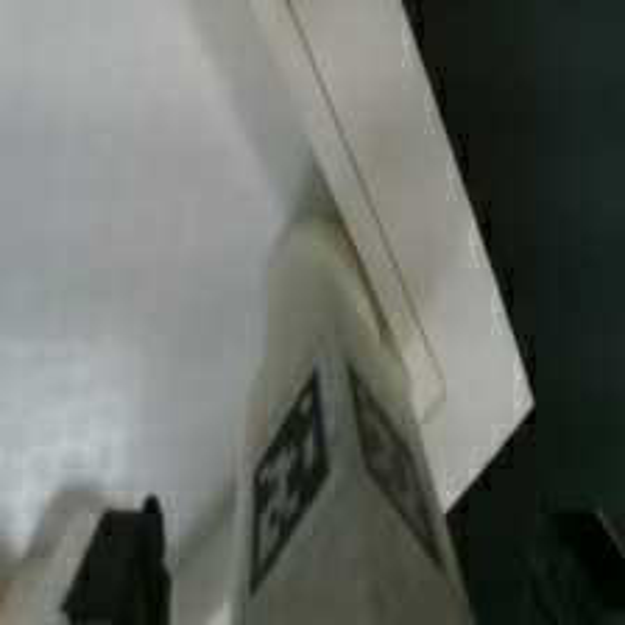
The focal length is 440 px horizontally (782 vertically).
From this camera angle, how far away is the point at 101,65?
0.398 feet

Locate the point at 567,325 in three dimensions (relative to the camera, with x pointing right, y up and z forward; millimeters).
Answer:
(90, -4, 160)

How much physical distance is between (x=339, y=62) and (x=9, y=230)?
101 millimetres

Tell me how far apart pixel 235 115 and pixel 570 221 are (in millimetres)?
113

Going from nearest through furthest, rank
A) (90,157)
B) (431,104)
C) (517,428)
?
(431,104) → (90,157) → (517,428)

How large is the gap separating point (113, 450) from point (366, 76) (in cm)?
11.1

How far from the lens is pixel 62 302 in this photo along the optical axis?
137 mm

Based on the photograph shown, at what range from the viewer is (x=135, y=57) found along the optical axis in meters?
0.12

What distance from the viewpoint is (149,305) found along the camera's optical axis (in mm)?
140

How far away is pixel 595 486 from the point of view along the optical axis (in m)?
0.18

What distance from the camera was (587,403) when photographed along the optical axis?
0.17m

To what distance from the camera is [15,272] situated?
13.3cm

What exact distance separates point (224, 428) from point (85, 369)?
4.6 cm

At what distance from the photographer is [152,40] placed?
121 millimetres

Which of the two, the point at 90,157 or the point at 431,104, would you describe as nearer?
the point at 431,104

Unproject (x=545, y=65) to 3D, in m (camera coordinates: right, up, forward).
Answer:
(0.070, 0.042, 0.136)

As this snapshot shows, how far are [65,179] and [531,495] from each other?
0.18 metres

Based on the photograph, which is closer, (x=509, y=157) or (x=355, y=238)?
(x=355, y=238)

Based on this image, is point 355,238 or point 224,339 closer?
point 355,238

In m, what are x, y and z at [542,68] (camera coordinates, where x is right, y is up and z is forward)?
(0.069, 0.041, 0.136)

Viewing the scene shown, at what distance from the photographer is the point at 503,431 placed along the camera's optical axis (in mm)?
134

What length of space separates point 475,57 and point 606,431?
0.10 metres

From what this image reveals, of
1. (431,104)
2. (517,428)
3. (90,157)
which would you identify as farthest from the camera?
(517,428)
